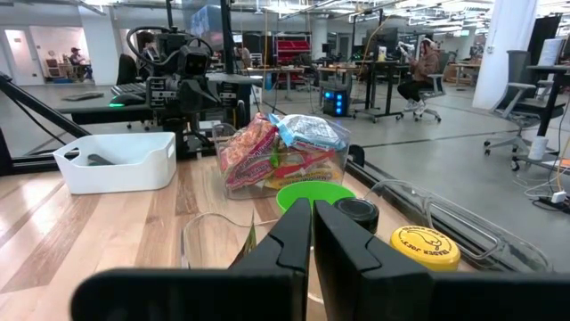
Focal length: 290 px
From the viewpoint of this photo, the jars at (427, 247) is 0.2 m away.
